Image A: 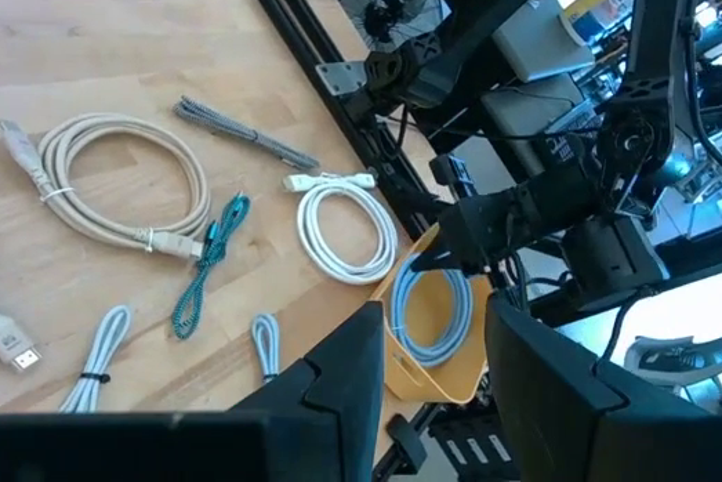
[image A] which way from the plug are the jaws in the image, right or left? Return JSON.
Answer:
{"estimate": "right"}
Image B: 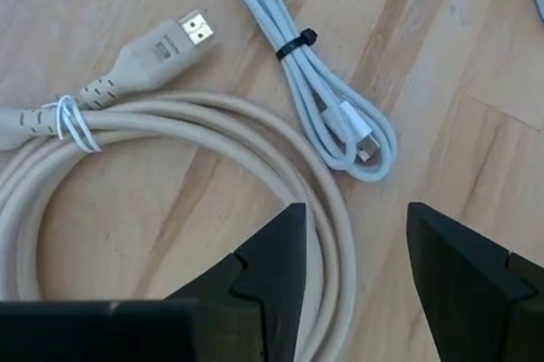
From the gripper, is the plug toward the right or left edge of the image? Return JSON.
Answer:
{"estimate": "left"}
